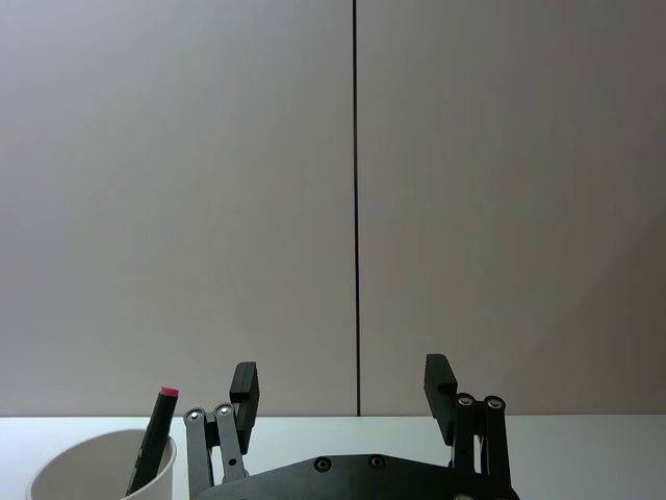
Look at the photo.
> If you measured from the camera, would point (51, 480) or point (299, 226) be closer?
point (51, 480)
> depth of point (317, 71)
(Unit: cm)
47.1
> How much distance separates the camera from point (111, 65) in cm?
47.6
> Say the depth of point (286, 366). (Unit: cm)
52.9
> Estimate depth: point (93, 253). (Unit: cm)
51.4
